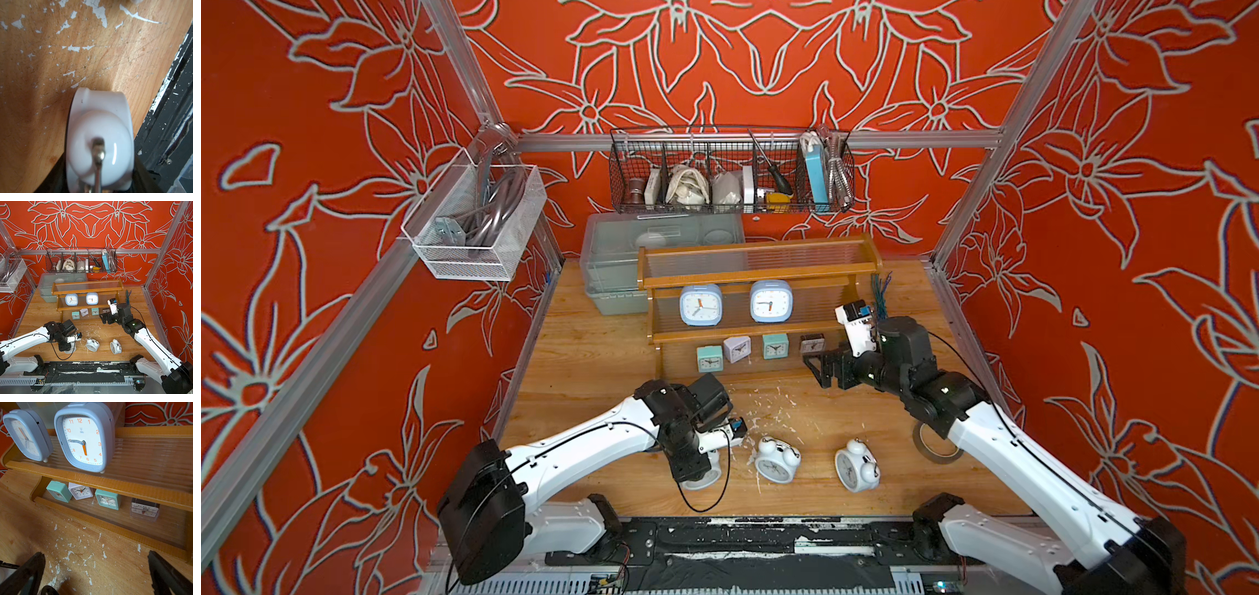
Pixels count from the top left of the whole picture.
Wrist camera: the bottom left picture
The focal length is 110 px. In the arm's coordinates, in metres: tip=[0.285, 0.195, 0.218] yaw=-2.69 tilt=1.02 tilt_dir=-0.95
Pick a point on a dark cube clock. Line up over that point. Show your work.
Dark cube clock: pixel (144, 509)
Spot straight below the gripper: (118, 562)
Error right in the image ~ 0.074 m
Error up in the image ~ 0.097 m
Image right, in the arm's axes = (cos(yaw), sin(yaw)) = (cos(-2.69), sin(-2.69)) = (-0.900, -0.436)
Image up, in the arm's axes = (-sin(yaw), cos(yaw)) = (0.436, -0.900)
Move = error right * image right + error up * image up = 0.074 * (-0.900, -0.436) + 0.097 * (0.436, -0.900) = (-0.024, -0.120) m
Goal = tip + move = (0.285, 0.195) + (-0.024, -0.120) = (0.261, 0.075) m
Length of the move = sqrt((-0.024)**2 + (-0.120)**2) = 0.122 m
Lined up already (within 0.02 m)? 0.122 >= 0.02, so no
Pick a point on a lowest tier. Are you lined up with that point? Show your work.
Lowest tier: pixel (111, 529)
Spot straight below the gripper: (118, 562)
Error right in the image ~ -0.010 m
Error up in the image ~ 0.071 m
Image right, in the arm's axes = (cos(yaw), sin(yaw)) = (cos(-2.69), sin(-2.69)) = (-0.900, -0.436)
Image up, in the arm's axes = (-sin(yaw), cos(yaw)) = (0.436, -0.900)
Move = error right * image right + error up * image up = -0.010 * (-0.900, -0.436) + 0.071 * (0.436, -0.900) = (0.040, -0.060) m
Goal = tip + move = (0.285, 0.195) + (0.040, -0.060) = (0.325, 0.135) m
Length of the move = sqrt(0.040**2 + (-0.060)**2) = 0.072 m
Lined up (within 0.02 m)? 0.072 >= 0.02, so no
